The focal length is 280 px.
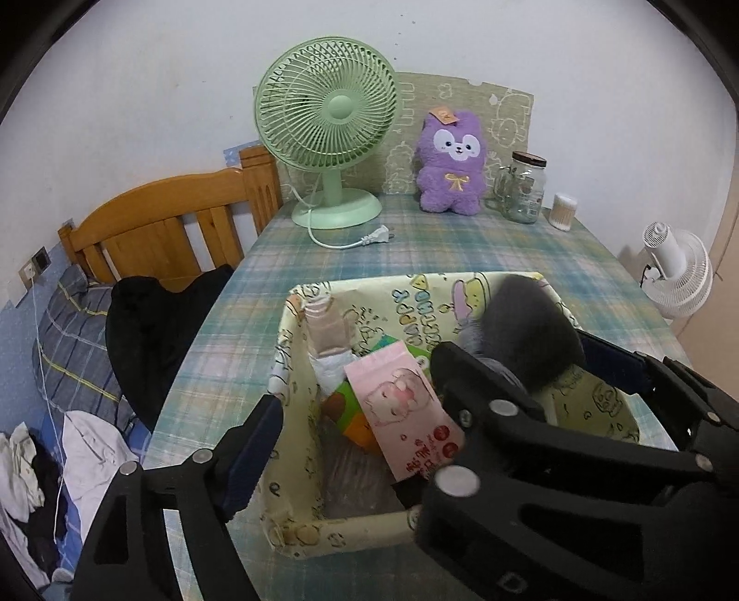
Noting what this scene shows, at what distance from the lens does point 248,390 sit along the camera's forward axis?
24.1 cm

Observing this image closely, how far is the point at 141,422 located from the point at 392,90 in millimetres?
866

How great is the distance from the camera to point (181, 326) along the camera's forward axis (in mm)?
625

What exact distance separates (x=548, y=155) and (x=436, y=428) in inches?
26.70

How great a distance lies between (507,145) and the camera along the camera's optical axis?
0.485 metres

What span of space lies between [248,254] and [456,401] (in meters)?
0.429

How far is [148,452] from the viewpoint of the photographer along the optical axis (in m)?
0.184

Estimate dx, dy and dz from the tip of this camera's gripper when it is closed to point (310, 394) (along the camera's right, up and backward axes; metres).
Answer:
(-0.039, -0.010, -0.042)

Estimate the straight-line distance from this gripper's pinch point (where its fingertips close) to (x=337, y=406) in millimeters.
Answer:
45

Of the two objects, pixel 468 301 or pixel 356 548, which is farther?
pixel 468 301

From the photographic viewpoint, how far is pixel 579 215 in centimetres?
57.4

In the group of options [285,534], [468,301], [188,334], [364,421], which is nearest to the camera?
[285,534]

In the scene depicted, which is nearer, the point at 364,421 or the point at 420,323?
the point at 364,421

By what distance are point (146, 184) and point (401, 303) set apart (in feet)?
2.539

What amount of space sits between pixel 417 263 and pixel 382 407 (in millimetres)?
273

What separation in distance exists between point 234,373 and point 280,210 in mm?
415

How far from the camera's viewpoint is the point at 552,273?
36.8 cm

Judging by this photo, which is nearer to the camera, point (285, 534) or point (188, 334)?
point (285, 534)

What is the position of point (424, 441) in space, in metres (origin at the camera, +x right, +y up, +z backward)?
(0.026, -0.060, -0.135)

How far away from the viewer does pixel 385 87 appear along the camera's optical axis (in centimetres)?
30.1

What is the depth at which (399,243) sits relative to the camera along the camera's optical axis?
425mm

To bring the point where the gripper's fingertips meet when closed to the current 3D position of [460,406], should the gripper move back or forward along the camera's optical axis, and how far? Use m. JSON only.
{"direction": "back", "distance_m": 0.055}

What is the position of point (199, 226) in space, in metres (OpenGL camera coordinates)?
(-0.443, 0.250, -0.602)

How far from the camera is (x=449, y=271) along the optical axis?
368 mm

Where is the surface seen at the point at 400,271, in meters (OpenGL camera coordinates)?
(0.036, 0.068, -0.369)

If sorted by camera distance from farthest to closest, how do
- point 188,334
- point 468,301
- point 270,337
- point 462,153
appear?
point 188,334, point 462,153, point 270,337, point 468,301

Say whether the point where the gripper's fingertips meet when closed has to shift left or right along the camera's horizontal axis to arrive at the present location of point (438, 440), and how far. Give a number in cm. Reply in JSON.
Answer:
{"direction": "right", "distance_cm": 3.4}
